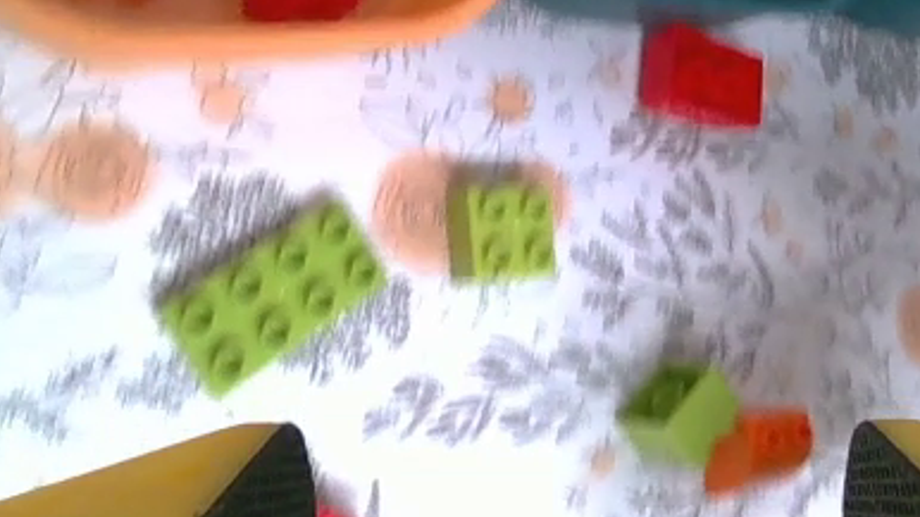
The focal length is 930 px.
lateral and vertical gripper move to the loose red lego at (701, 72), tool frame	Right by 5.3 cm, down by 7.1 cm.
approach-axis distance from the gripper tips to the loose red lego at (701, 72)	27.3 cm.
